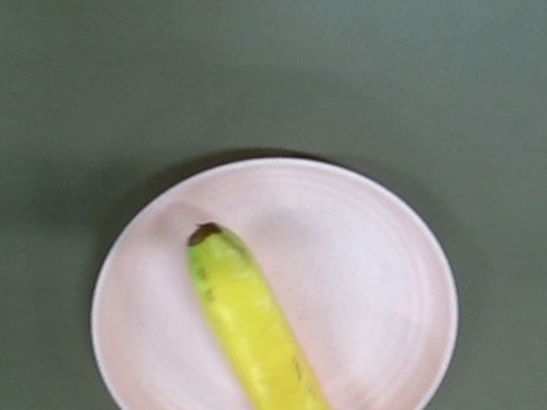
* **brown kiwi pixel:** Not in the image.
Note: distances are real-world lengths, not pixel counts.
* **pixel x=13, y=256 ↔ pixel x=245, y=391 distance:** 14.6 cm.
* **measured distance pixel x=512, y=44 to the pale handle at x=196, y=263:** No pale handle in view.
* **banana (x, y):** x=273, y=372
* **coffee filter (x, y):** Not in the image.
